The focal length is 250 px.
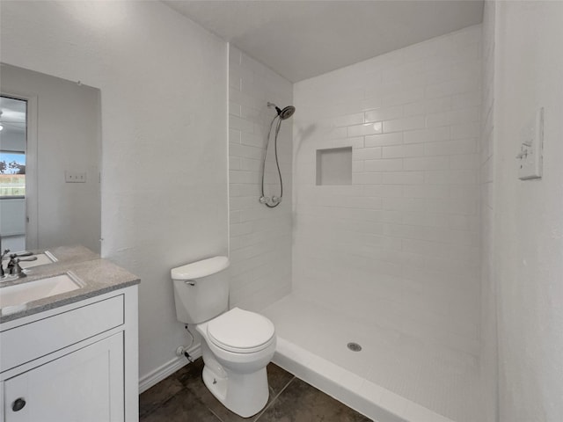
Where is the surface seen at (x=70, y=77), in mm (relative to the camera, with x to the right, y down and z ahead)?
(-1055, -667, 1243)

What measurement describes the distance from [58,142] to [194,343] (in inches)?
60.1

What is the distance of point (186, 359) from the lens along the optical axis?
1788 mm

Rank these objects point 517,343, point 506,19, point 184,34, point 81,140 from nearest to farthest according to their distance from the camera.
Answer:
point 517,343, point 506,19, point 81,140, point 184,34

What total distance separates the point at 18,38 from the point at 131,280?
1.18 metres

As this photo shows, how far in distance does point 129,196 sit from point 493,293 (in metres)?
1.90

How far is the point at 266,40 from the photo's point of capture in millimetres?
1928

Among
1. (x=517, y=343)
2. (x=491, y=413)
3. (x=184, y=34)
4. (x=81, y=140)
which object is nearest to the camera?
(x=517, y=343)

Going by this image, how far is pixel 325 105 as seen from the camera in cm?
243

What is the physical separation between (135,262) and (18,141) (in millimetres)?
790

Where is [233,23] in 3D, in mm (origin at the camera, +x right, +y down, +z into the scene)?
(-334, -1308, 1729)

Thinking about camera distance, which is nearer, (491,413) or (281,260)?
(491,413)

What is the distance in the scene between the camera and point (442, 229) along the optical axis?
1915mm

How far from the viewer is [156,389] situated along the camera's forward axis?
1.56 meters

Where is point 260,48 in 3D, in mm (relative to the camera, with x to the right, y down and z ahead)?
(-169, -1330, 2035)

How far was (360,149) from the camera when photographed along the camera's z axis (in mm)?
2260

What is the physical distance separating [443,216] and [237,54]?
82.1 inches

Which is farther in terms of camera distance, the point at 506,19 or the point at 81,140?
the point at 81,140

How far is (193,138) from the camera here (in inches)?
69.1

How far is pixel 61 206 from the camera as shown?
126 cm

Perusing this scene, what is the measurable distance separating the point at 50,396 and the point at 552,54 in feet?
5.26

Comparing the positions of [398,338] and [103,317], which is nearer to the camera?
[103,317]

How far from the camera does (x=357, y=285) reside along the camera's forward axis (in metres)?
2.33
